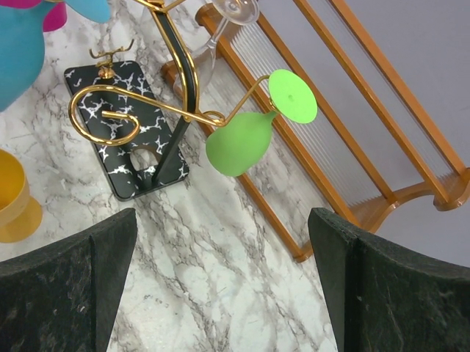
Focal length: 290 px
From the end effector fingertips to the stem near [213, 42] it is 14.1 in.
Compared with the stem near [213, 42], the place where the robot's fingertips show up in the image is lower.
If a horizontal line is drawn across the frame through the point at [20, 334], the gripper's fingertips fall above it.
